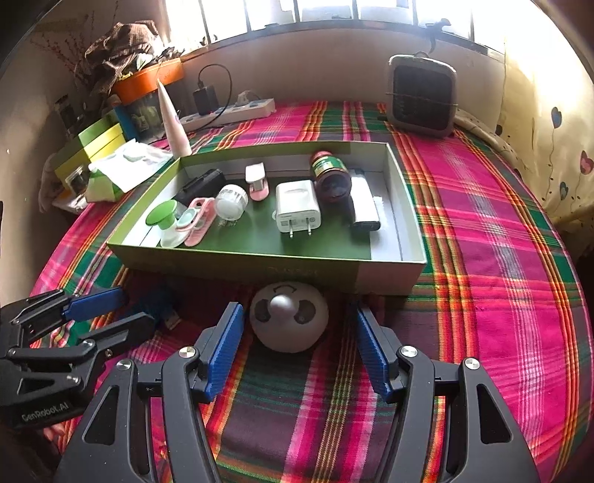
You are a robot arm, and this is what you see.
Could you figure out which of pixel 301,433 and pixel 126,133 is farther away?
It would be pixel 126,133.
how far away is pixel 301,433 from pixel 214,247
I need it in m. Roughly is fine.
Somewhere around 0.15 metres.
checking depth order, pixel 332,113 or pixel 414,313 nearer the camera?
That would be pixel 414,313.
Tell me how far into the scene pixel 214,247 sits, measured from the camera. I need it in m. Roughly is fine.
Maybe 0.18 metres.
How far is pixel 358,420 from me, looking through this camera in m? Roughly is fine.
About 0.09 metres.
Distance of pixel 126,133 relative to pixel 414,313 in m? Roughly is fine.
My estimate is 0.78 metres.
